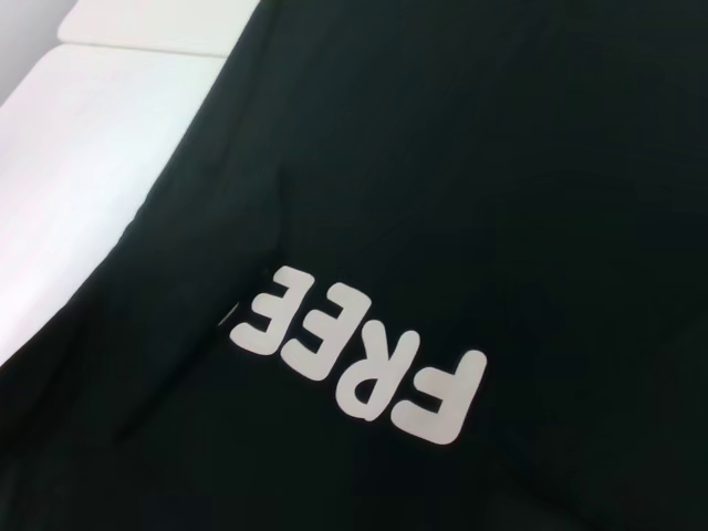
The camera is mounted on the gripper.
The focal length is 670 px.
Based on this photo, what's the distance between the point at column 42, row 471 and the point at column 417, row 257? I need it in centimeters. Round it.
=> 25 centimeters
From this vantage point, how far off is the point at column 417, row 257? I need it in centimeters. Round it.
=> 36 centimeters
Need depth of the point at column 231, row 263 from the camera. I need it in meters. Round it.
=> 0.42 meters
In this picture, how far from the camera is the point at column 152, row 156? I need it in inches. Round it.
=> 20 inches
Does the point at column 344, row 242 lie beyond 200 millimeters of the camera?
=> yes
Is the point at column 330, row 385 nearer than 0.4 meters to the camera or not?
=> yes
